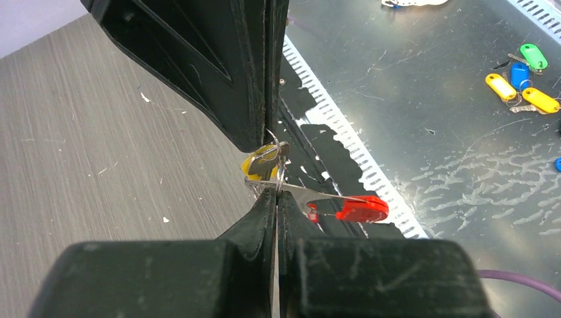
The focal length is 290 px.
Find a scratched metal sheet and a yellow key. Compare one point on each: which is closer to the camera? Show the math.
Scratched metal sheet: pixel (402, 62), depth ~ 46.0 cm
Yellow key: pixel (497, 83), depth ~ 41.7 cm
Depths: 41.7 < 46.0
Answer: yellow key
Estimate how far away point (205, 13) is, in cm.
9.8
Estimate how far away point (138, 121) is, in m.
0.51
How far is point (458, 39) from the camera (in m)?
0.46
